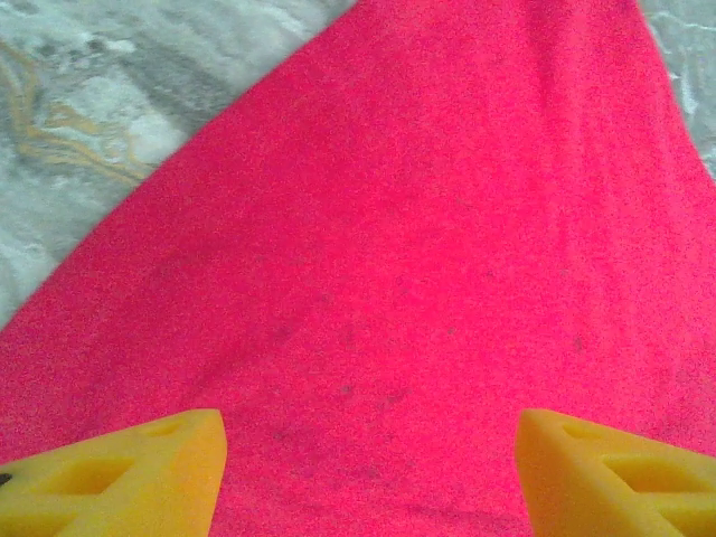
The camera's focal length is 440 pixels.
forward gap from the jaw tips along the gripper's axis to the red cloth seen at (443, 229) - 11.1 cm
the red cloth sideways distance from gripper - right 3.2 cm
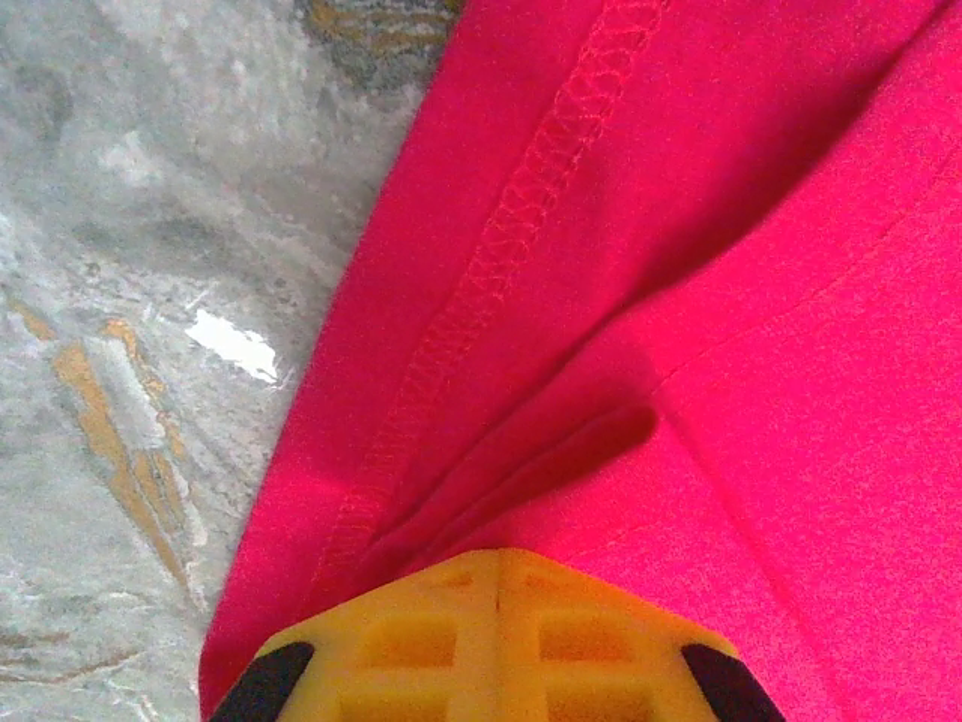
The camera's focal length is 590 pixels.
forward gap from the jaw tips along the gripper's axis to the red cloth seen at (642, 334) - 0.7 cm
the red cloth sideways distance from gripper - right 2.0 cm
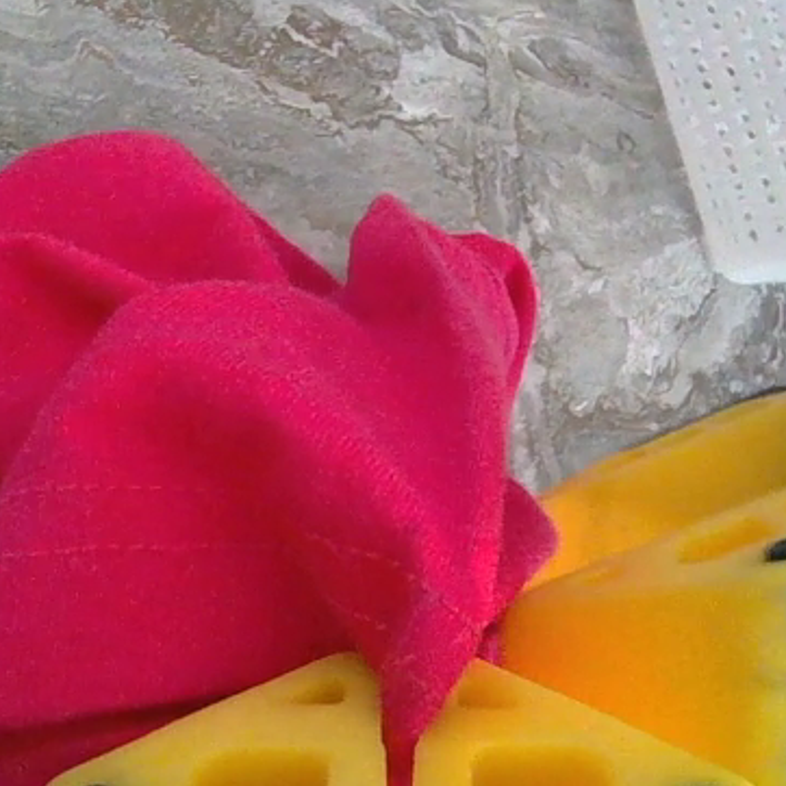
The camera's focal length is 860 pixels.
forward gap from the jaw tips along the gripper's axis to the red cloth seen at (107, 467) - 0.9 cm
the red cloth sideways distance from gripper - left 3.1 cm
